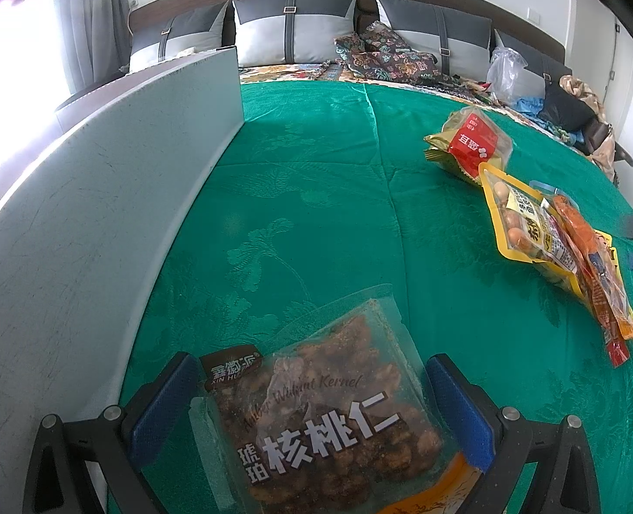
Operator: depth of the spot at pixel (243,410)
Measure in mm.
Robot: 90 mm.
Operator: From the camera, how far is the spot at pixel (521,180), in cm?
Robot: 23.1 cm.
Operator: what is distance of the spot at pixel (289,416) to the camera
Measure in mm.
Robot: 86 mm.
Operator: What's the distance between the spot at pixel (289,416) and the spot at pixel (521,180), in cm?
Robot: 32.2 cm.
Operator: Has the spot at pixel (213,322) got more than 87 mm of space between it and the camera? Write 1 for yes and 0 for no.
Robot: 1
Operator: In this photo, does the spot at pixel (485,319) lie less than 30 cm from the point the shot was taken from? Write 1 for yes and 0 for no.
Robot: 1
